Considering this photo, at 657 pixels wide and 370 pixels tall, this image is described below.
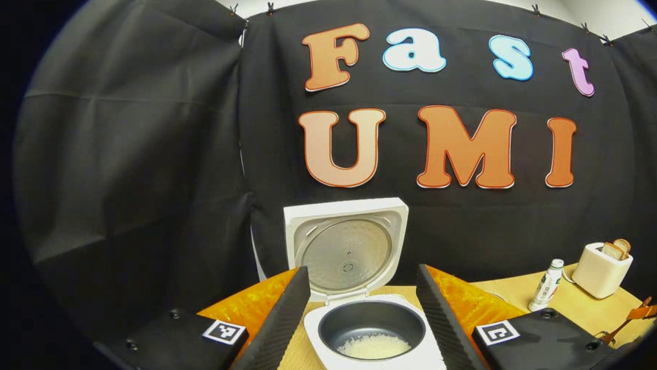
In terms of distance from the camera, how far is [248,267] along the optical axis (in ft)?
3.02

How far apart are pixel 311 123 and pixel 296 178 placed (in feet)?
0.83

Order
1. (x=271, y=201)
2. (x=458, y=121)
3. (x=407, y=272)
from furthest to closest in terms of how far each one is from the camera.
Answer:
(x=271, y=201) → (x=407, y=272) → (x=458, y=121)

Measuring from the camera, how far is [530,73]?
557 millimetres

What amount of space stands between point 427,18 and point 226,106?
0.94 m

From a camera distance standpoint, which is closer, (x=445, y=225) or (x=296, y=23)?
(x=445, y=225)

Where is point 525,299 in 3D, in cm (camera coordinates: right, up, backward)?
(57.5, -41.7, -44.5)

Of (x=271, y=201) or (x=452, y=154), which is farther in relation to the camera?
(x=271, y=201)

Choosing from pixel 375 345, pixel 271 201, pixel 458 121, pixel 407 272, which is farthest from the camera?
pixel 271 201

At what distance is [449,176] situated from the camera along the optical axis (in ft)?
2.37

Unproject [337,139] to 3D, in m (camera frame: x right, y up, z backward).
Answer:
(0.032, 0.189, -0.847)

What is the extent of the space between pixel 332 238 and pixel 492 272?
74.1 cm

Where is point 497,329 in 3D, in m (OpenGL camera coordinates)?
(0.060, -0.065, -0.055)

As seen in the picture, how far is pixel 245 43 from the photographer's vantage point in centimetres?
90.3

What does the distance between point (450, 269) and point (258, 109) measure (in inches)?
41.68

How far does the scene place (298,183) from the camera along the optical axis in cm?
93.1

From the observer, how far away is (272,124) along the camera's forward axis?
36.25 inches

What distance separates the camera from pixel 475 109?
66.5cm

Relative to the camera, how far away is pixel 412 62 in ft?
2.36

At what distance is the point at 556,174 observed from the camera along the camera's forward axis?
56.6 centimetres

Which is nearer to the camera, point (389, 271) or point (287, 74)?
point (389, 271)

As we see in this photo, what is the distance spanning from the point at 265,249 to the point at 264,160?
1.424 ft

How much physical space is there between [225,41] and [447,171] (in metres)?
1.13
